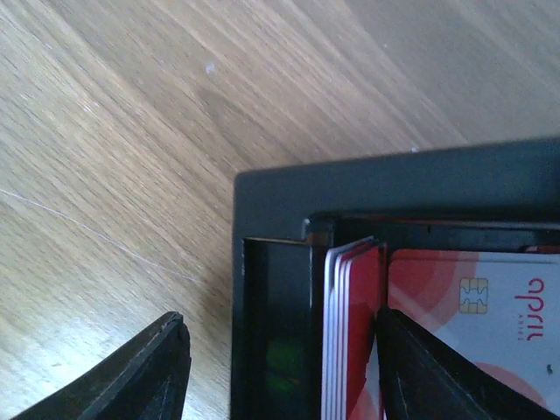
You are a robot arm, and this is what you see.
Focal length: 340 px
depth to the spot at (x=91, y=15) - 10.6 cm
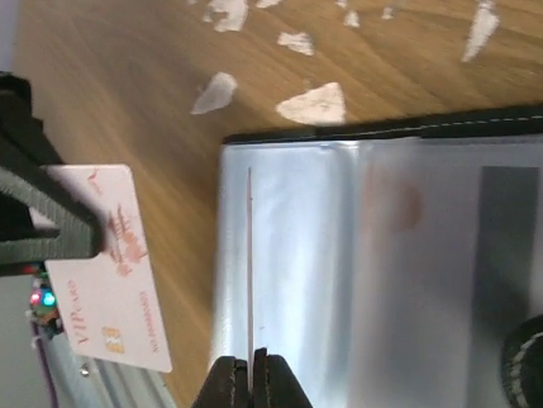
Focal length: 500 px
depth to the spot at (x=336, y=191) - 14.8 cm
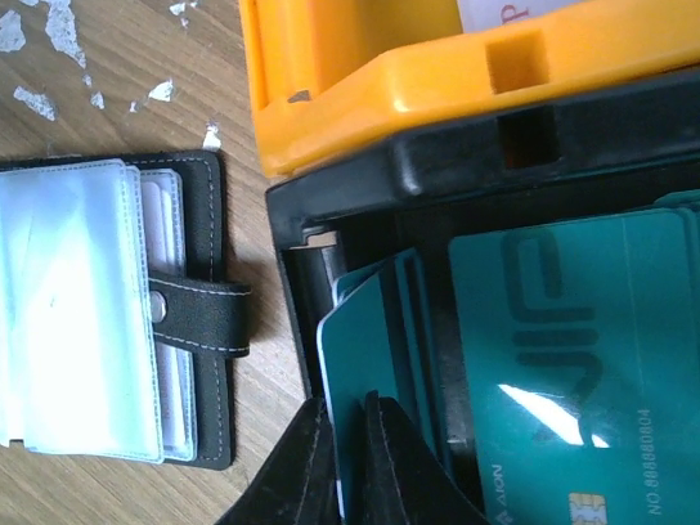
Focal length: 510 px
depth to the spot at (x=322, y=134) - 8.0 cm
